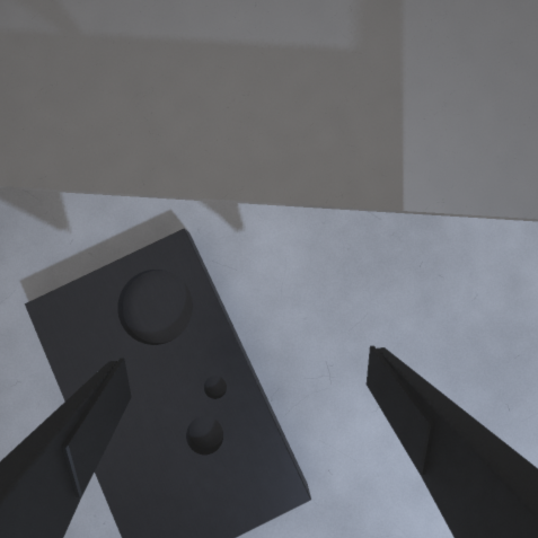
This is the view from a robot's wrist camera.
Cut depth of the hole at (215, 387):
0.5 centimeters
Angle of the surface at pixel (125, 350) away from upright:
90 degrees
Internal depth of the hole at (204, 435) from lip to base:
0.6 centimeters
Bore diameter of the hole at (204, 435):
1.8 centimeters
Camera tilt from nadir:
5 degrees
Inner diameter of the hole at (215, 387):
1.1 centimeters
